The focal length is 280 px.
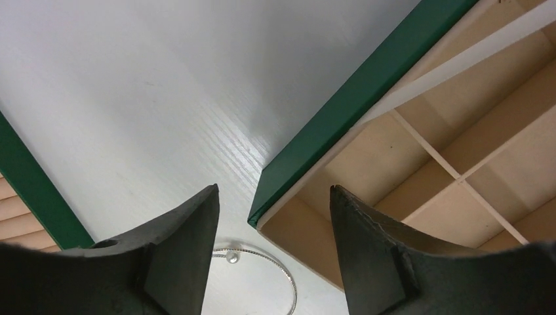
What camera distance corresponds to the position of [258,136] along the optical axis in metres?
0.190

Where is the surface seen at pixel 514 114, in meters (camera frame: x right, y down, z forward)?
(0.126, -0.023, 0.149)

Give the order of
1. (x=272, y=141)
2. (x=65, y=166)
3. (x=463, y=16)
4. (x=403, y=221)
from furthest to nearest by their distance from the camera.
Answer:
(x=65, y=166)
(x=272, y=141)
(x=403, y=221)
(x=463, y=16)

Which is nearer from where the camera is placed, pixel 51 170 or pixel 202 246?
pixel 202 246

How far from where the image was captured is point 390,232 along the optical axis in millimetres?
83

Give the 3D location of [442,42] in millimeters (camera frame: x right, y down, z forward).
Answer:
(61, -42, 103)

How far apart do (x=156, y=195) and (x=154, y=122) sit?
59 millimetres

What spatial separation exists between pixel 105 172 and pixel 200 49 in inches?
4.76

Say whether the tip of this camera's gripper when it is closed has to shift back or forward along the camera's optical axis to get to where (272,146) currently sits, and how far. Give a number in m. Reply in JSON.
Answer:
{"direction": "forward", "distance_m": 0.043}

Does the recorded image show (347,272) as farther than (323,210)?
No

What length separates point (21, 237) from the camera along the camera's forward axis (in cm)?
22.3

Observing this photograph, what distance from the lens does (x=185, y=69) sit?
0.177 metres

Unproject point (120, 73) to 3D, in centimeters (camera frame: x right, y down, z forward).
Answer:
(-10.0, -5.5, 18.1)

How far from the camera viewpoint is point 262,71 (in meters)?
0.173

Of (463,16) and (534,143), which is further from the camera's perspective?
(534,143)

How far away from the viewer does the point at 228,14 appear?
0.531 ft

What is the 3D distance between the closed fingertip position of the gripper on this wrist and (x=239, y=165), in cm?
5.7

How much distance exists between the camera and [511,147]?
17.3cm

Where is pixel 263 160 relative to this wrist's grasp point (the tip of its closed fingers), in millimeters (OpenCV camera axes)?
(-8, -15, 47)

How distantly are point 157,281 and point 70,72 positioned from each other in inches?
6.92

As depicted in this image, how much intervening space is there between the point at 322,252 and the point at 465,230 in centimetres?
11.4

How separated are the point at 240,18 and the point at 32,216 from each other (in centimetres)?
21.2

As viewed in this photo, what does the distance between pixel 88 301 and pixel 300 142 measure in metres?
0.129

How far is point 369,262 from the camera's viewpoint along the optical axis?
87 millimetres

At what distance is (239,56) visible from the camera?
0.170 m

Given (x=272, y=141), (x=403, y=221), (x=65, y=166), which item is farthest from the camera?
(x=65, y=166)

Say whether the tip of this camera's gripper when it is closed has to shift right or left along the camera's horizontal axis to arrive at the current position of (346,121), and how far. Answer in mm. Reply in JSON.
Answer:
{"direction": "right", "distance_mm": 32}
